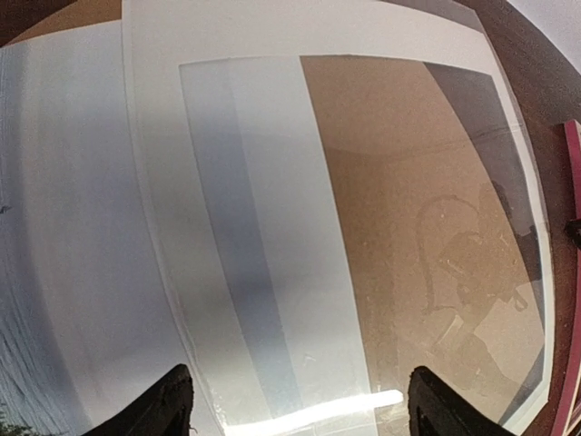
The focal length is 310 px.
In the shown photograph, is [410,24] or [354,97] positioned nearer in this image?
[354,97]

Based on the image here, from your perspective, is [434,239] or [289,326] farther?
[434,239]

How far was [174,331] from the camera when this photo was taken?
112 millimetres

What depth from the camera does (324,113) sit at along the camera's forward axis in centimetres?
14.3

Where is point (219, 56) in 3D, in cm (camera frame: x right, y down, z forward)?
(-3.7, -8.0, 12.5)

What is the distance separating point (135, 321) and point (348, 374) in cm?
10.2

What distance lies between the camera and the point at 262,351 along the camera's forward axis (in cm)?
12.4

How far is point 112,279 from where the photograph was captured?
104 millimetres

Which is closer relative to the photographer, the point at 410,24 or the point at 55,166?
the point at 55,166

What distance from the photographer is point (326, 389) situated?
0.13 metres

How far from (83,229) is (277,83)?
0.11m

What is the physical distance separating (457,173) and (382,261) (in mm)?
84

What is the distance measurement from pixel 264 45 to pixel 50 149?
0.11 m

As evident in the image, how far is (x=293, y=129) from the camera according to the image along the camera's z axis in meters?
0.14

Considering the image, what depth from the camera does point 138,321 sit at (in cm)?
10.7

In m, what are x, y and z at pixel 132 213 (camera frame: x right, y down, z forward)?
(-0.065, -0.005, 0.109)

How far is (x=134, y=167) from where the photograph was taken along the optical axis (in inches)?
4.33
